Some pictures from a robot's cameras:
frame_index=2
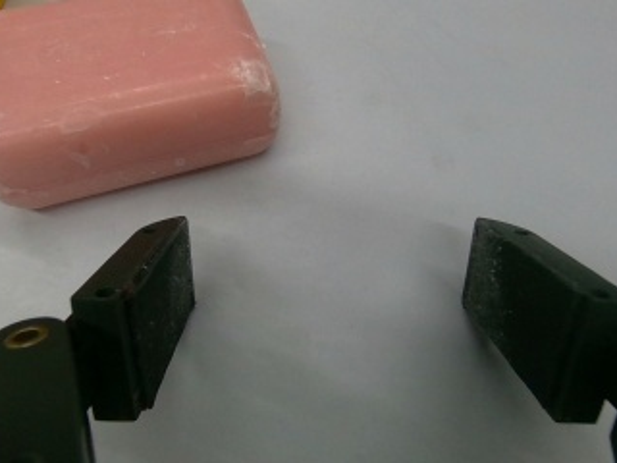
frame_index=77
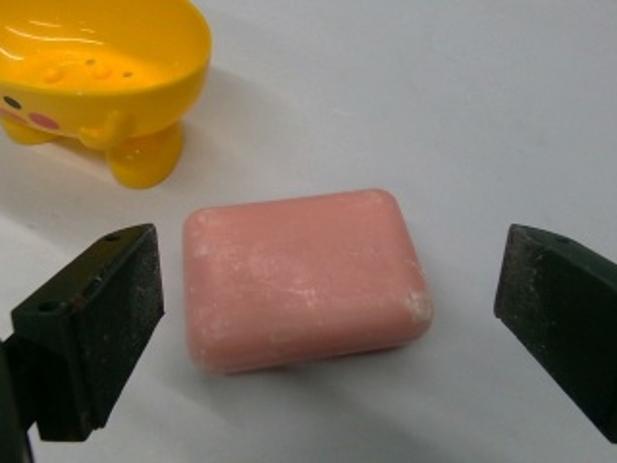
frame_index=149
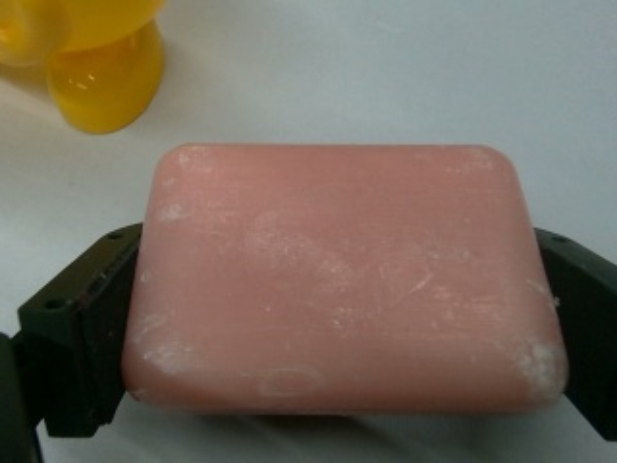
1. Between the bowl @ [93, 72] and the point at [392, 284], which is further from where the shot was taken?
The bowl @ [93, 72].
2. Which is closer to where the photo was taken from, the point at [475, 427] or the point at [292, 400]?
The point at [292, 400].
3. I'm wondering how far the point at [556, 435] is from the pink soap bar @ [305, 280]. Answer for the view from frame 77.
Around 9.8 cm.
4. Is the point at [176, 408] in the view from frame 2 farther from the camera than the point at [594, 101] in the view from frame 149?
Nope.
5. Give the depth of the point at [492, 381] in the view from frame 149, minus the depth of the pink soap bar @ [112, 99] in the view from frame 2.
-3.7 cm.
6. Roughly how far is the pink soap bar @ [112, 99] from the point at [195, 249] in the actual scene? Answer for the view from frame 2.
Around 4.2 cm.
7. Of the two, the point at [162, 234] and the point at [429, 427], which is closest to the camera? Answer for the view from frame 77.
The point at [429, 427].
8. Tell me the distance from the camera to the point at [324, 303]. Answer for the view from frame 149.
Around 6.5 cm.
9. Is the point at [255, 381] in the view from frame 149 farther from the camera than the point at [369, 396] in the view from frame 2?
Nope.
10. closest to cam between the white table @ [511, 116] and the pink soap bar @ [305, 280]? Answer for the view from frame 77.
The pink soap bar.
